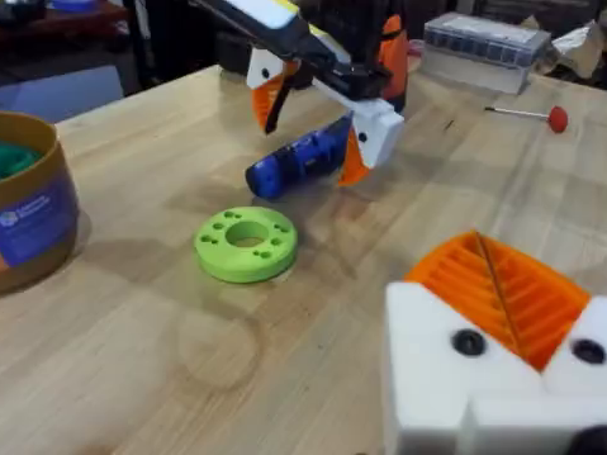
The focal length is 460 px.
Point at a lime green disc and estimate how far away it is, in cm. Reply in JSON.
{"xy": [246, 240], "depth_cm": 43.4}
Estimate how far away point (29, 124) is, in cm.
39.1
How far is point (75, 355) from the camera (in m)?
0.323
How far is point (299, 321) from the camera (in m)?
0.365
